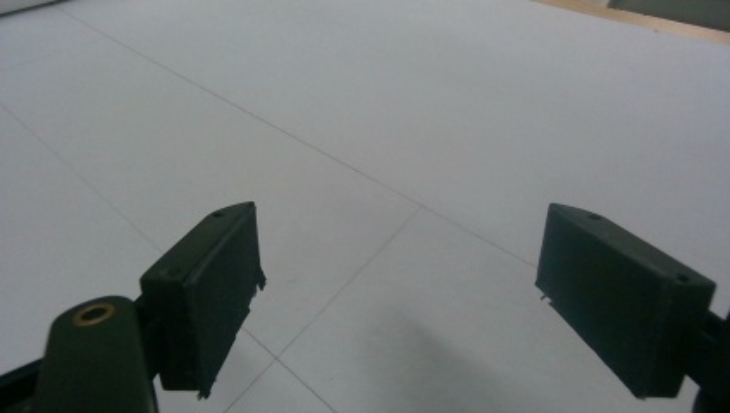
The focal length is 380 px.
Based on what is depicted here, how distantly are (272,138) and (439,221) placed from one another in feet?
0.350

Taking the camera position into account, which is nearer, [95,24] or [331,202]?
[331,202]

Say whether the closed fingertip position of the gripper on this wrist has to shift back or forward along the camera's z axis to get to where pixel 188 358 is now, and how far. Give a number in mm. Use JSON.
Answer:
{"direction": "back", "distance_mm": 46}

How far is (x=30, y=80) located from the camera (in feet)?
0.836

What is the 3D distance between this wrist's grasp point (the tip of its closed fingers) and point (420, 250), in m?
0.054

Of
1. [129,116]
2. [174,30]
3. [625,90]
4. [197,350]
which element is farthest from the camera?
[174,30]

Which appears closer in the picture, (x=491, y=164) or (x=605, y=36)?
(x=491, y=164)

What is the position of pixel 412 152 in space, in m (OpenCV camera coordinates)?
(0.027, -0.030, 0.207)

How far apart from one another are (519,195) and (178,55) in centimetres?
26.2

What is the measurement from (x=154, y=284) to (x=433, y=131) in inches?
7.21

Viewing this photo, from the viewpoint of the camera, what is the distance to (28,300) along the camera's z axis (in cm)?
14.3

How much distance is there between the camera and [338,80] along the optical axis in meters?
0.260

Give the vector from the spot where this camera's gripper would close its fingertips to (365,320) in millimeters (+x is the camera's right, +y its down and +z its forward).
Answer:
(-8, 36, 27)

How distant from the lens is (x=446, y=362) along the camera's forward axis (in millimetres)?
130

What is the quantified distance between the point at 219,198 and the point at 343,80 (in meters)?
0.128

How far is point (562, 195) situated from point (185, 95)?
0.233 meters

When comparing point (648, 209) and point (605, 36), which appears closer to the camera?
point (648, 209)

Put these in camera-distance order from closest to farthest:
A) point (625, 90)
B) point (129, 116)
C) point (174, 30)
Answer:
point (129, 116)
point (625, 90)
point (174, 30)

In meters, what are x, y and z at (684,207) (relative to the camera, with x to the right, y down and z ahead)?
(0.157, 0.001, 0.182)

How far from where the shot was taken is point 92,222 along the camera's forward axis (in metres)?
0.170

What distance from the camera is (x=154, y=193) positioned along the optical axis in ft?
0.602

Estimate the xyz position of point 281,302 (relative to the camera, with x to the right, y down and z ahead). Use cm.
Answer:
(-3.2, 3.7, 14.4)

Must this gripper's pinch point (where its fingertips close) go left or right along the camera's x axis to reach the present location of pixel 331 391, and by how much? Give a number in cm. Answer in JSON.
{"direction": "left", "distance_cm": 2.0}

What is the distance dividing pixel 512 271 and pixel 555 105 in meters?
0.141

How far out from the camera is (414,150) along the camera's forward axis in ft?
0.683

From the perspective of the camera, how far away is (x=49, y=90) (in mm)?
247

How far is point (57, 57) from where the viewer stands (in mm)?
278
